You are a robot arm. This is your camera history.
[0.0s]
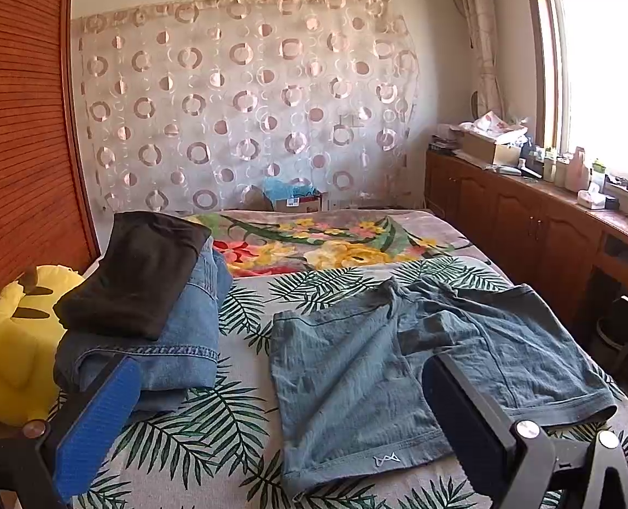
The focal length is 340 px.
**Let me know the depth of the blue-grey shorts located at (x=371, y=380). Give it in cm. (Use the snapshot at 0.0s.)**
33 centimeters.

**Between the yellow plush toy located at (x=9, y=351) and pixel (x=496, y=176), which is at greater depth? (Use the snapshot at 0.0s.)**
Pixel (x=496, y=176).

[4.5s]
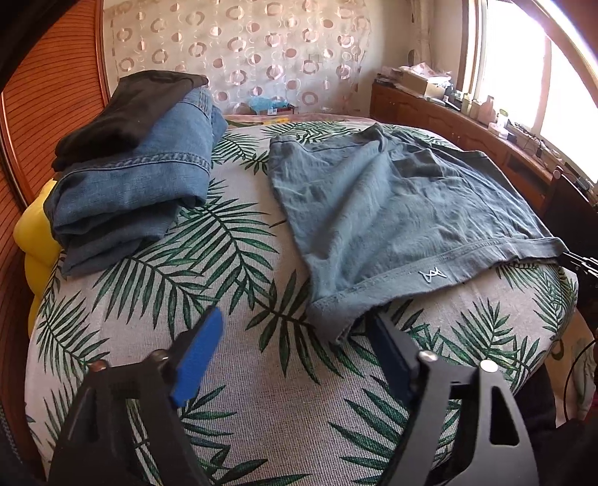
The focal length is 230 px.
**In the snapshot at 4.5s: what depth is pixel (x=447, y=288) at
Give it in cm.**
14 centimeters.

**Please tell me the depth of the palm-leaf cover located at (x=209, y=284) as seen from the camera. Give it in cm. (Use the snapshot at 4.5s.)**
14 centimeters.

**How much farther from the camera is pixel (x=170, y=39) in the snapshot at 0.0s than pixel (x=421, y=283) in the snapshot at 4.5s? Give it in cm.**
150 centimeters.

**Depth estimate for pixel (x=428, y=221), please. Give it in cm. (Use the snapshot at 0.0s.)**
151 centimeters.

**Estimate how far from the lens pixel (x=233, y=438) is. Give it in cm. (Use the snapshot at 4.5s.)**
8 centimeters.

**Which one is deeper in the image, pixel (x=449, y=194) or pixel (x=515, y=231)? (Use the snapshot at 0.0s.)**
Pixel (x=449, y=194).

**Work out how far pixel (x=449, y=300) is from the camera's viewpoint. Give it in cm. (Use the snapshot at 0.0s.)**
46 centimeters.

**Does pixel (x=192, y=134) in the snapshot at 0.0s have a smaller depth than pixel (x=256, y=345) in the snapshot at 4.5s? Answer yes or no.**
No.

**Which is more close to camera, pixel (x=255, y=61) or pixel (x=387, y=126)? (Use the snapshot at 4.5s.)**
Pixel (x=387, y=126).

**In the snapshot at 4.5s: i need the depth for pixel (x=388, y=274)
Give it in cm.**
13 centimeters.

